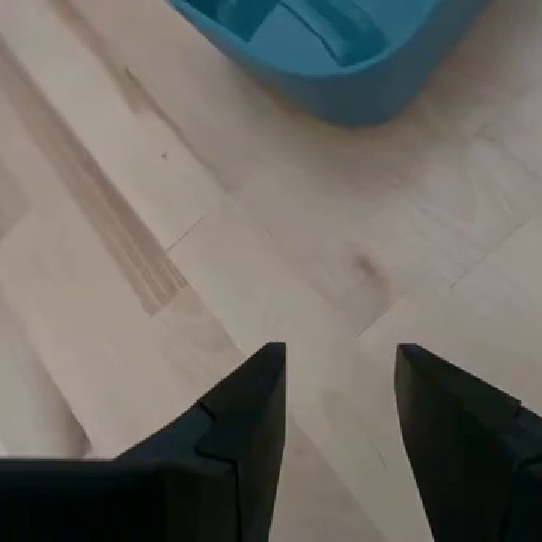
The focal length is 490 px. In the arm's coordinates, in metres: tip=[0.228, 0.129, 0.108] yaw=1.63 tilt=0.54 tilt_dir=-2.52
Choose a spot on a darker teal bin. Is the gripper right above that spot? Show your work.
Darker teal bin: pixel (347, 53)
Going straight down, the gripper lands at: (398, 338)
Gap right in the picture ≈ -0.024 m
Gap up in the picture ≈ 0.140 m
Picture right, in the arm's axes = (cos(yaw), sin(yaw)) = (cos(1.63), sin(1.63)) = (-0.059, 0.998)
Picture up, in the arm's axes = (-sin(yaw), cos(yaw)) = (-0.998, -0.059)
Move = gap right · picture right + gap up · picture up = -0.024 · (-0.059, 0.998) + 0.140 · (-0.998, -0.059) = (-0.138, -0.032) m
New position = tip + move = (0.228, 0.129) + (-0.138, -0.032) = (0.090, 0.097) m
Length of the move = √((-0.138)² + (-0.032)²) = 0.142 m
Lined up (within 0.02 m)? 0.142 ≥ 0.02, so no
